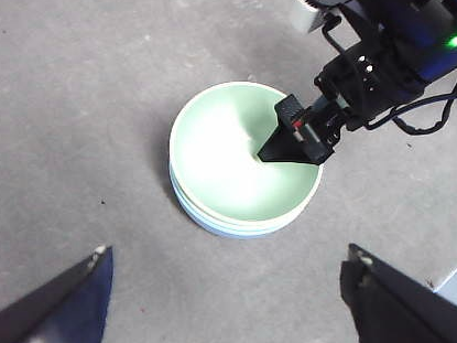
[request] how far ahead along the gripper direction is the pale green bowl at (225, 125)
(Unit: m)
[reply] 0.381 metres
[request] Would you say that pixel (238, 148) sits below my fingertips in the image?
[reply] no
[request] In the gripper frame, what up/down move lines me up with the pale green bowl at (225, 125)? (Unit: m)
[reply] down by 0.071 metres
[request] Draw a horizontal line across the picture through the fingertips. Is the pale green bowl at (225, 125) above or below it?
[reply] above
